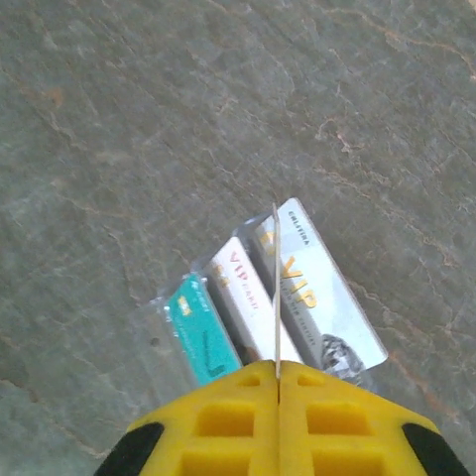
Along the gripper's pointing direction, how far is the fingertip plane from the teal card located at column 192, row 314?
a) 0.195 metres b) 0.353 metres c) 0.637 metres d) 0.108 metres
d) 0.108 metres
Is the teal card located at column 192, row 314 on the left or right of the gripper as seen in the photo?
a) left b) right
a) left
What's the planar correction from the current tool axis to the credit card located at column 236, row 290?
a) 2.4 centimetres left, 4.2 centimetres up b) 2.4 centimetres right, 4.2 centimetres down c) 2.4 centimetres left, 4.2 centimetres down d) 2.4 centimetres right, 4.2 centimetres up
c) 2.4 centimetres left, 4.2 centimetres down
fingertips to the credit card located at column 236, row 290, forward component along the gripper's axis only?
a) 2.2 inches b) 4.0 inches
b) 4.0 inches
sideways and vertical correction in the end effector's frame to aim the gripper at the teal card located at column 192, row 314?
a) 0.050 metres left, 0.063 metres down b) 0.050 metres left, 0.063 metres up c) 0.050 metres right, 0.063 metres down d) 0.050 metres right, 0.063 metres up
a) 0.050 metres left, 0.063 metres down
